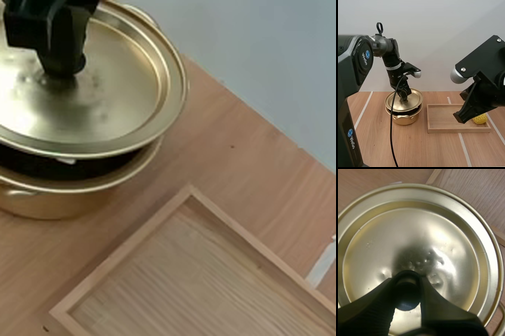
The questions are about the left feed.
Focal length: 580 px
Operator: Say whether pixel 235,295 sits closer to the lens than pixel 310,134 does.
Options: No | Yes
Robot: Yes
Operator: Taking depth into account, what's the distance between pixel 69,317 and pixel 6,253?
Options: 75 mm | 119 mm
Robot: 75 mm
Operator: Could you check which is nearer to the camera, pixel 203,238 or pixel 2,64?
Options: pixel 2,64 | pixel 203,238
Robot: pixel 2,64
